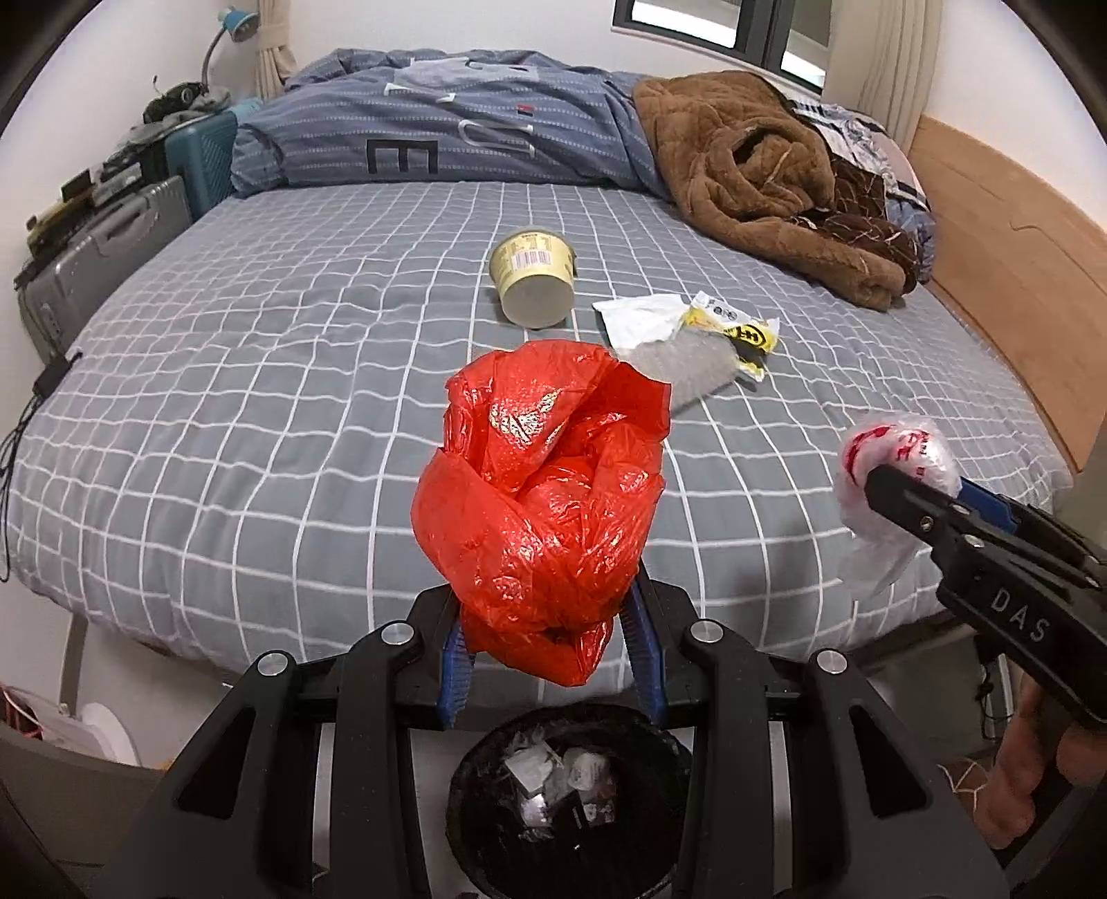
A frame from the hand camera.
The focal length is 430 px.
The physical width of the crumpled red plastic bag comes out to 2.0 inches.
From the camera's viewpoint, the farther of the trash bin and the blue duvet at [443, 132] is the blue duvet.
